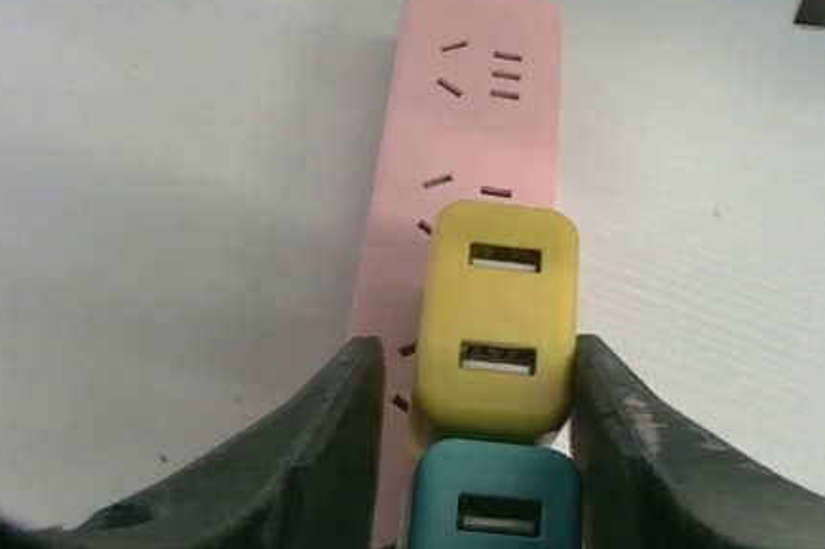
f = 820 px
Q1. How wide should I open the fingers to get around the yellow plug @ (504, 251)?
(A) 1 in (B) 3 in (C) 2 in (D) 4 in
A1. (A)

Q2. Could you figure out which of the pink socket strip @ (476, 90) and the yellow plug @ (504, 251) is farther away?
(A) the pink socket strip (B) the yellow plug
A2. (A)

